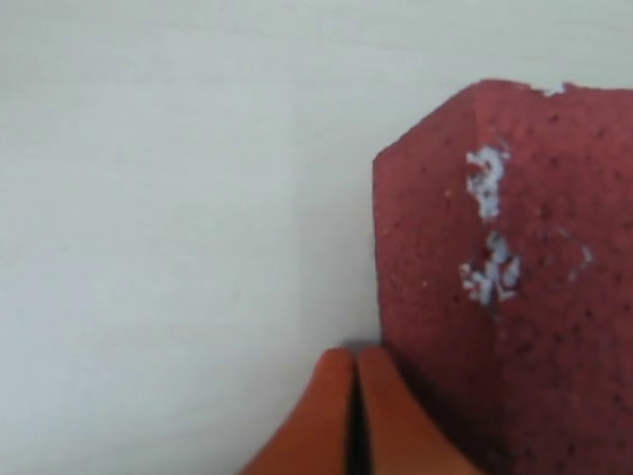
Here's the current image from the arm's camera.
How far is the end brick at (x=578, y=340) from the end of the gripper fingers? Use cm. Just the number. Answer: 5.1
